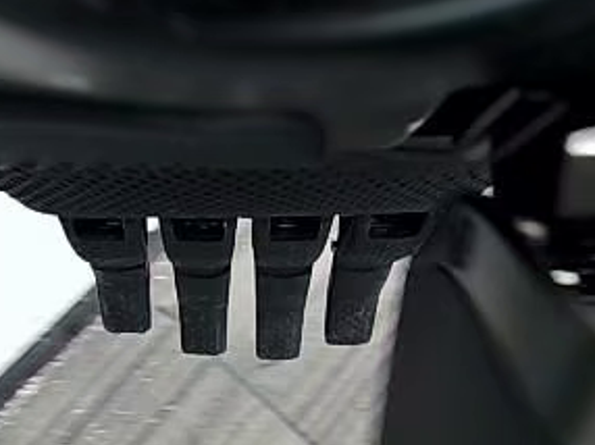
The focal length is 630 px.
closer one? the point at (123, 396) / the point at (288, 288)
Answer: point at (288, 288)
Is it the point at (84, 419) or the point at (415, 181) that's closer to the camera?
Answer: point at (415, 181)
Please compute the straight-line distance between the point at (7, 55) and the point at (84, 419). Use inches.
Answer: 21.3
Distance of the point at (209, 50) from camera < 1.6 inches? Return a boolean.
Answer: false
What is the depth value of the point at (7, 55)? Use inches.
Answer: 2.3
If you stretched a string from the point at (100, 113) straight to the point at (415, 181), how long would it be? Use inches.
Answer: 1.4
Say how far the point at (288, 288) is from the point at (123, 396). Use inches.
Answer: 18.7
